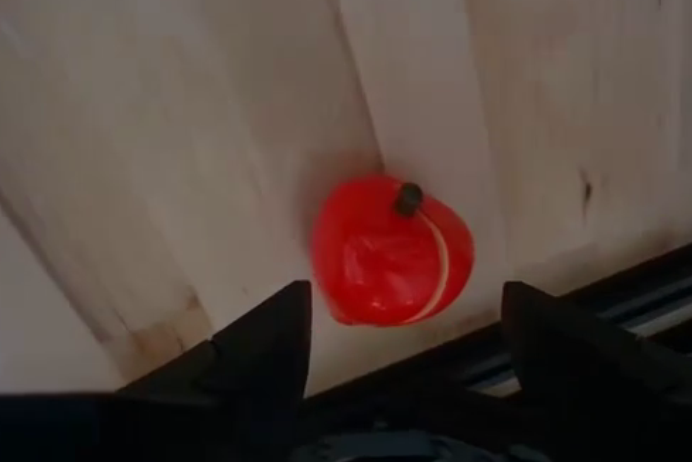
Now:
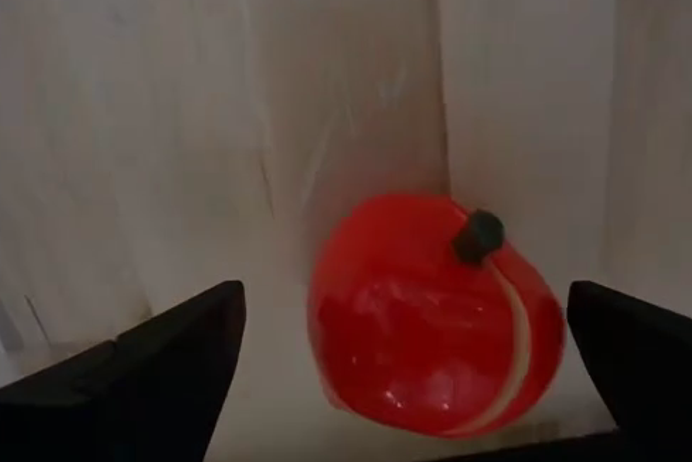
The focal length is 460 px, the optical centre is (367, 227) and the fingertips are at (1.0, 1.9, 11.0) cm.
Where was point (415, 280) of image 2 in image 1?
[375, 234]
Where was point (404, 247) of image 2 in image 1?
[363, 210]
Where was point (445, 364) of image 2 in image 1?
[404, 280]
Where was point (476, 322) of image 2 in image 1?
[415, 250]
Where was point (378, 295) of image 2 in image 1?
[356, 248]
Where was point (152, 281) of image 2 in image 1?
[190, 264]
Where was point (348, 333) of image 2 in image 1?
[343, 274]
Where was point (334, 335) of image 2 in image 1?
[333, 277]
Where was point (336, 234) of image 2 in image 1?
[318, 210]
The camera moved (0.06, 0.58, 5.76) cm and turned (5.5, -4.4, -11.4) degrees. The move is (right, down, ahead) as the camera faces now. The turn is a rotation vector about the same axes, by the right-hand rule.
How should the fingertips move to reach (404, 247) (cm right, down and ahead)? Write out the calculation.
In image 1: (363, 210)
Lens distortion: small
Without the rotation = (363, 210) rotated by (-5.5, 4.4, 11.4) degrees = (397, 257)
Disparity in y = 257 - 247 = 10 px
Pixels from centre = 257 - 227 = 30 px
Depth = (focal length * move down - pixels from centre * move ahead) / disparity = (460 * 0.58 - 30 * 5.76) / 10 = (266.8 - 172.8) / 10 = 94 / 10 = 9.4 cm
Right of the camera = (x - centre x) * depth / focal length = (404 - 367) * 9.4 / 460 = 0.8 cm
Down from the camera = (y - centre y) * depth / focal length = (247 - 227) * 9.4 / 460 = 0.4 cm
Offset = (right, down, depth) - fingertips = (0.8, 0.4, 9.4) - (1.0, 1.9, 11.0) = (-0.2, -1.5, -1.6) cm
Between the fingers? no
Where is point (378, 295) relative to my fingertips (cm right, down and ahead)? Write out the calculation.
In image 1: (356, 248)
Lens distortion: small
Without the rotation = (356, 248) rotated by (-5.5, 4.4, 11.4) degrees = (383, 293)
Disparity in x = 383 - 378 = 5 px, too small to triangulate
Depth: about 9.5 cm
Right of the camera = (x - centre x) * depth / focal length = (378 - 367) * 9.5 / 460 = 0.2 cm
Down from the camera = (y - centre y) * depth / focal length = (295 - 227) * 9.5 / 460 = 1.4 cm
Offset = (right, down, depth) - fingertips = (0.2, 1.4, 9.5) - (1.0, 1.9, 11.0) = (-0.8, -0.5, -1.5) cm
Between the fingers? yes
